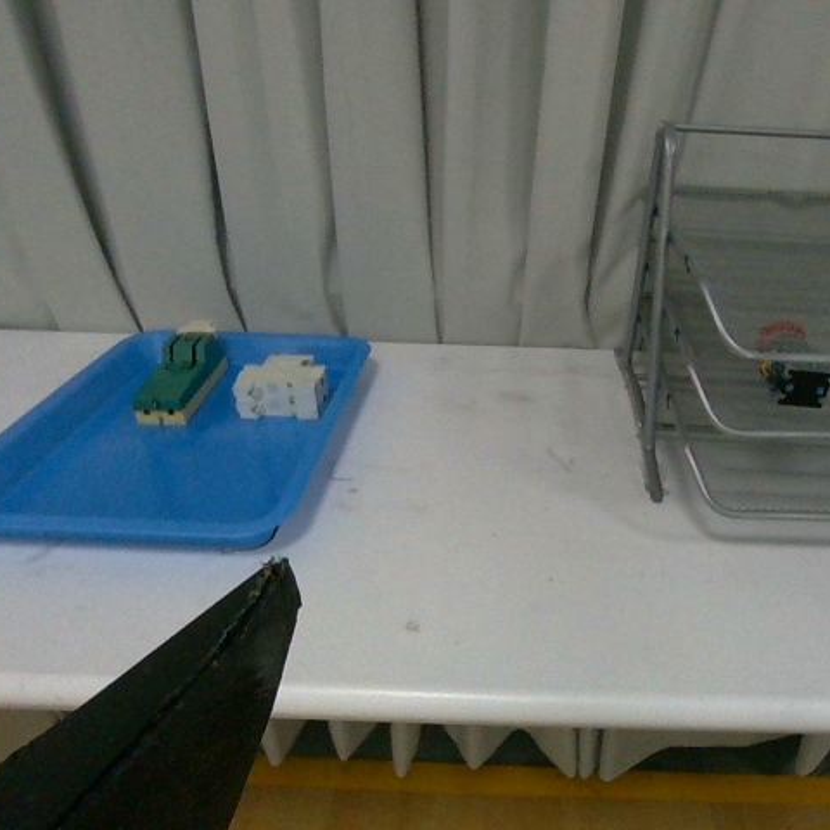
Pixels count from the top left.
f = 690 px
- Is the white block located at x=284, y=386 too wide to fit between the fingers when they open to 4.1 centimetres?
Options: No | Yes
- Yes
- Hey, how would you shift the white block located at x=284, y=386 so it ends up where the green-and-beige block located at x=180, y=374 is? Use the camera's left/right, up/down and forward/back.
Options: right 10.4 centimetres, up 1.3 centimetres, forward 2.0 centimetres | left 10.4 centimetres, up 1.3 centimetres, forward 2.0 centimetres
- left 10.4 centimetres, up 1.3 centimetres, forward 2.0 centimetres
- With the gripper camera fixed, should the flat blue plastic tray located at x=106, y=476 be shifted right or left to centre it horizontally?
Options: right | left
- right
